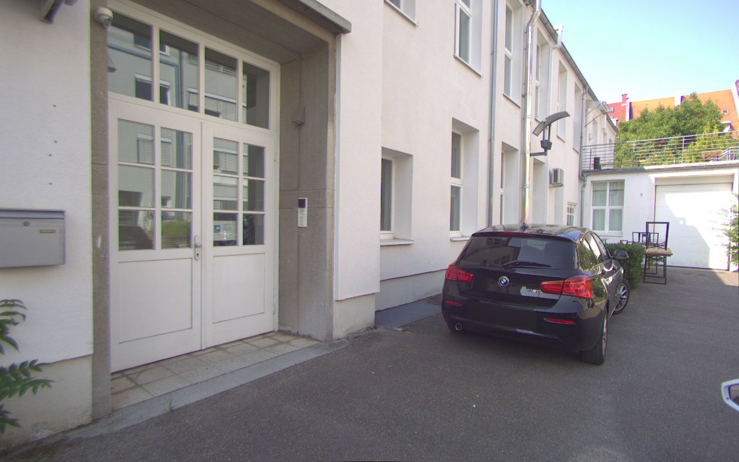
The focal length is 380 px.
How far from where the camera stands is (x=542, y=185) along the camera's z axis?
43.2 ft

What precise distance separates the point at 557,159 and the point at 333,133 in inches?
521

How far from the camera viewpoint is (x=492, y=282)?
4.03m

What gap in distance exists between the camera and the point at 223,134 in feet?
13.6

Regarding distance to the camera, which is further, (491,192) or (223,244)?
(491,192)

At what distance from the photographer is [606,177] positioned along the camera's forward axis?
57.1ft

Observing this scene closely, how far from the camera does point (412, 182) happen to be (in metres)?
6.63

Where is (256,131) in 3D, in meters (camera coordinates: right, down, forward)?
(-1.37, -1.16, 4.48)

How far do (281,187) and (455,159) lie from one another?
5.50 meters

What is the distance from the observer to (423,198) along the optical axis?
7.01 m

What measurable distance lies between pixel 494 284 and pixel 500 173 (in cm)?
792

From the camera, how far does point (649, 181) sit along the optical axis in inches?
638

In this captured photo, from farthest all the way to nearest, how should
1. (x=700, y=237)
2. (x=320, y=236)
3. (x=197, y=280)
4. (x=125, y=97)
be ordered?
(x=700, y=237)
(x=320, y=236)
(x=197, y=280)
(x=125, y=97)

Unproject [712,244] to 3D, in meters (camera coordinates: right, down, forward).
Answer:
(13.86, 0.41, 15.43)

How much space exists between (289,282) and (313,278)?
1.44 ft

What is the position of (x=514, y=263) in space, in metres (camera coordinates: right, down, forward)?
(1.45, 0.29, 3.87)

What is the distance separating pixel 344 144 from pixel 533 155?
31.9ft

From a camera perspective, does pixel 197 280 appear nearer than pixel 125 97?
No

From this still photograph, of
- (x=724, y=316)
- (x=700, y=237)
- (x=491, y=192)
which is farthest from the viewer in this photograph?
(x=700, y=237)

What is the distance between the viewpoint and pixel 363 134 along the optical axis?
469cm

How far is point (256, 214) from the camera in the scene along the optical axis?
4804 millimetres

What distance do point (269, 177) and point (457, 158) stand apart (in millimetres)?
5520

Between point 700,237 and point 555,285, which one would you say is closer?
point 555,285
